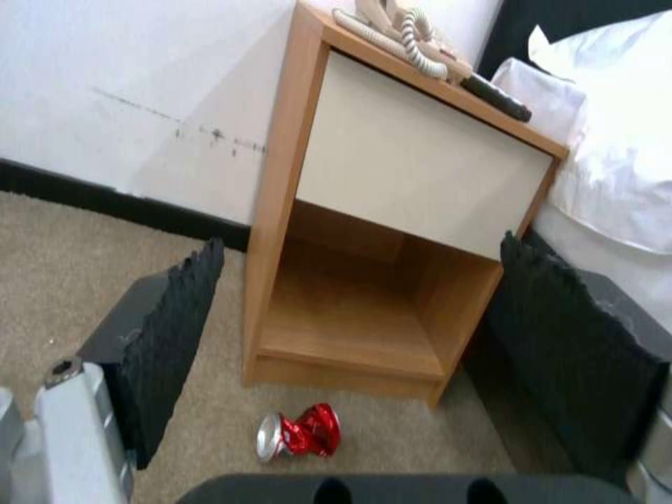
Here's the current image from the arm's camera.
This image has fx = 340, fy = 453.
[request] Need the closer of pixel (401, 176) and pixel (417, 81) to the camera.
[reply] pixel (417, 81)
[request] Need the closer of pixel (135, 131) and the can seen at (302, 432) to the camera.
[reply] the can seen at (302, 432)
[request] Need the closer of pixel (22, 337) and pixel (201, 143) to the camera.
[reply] pixel (22, 337)
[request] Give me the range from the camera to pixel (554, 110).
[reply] 0.542 meters
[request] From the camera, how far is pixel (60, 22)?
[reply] 0.593 meters
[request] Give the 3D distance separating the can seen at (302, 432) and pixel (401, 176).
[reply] 0.321 meters
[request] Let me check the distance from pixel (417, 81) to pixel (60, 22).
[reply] 0.622 meters
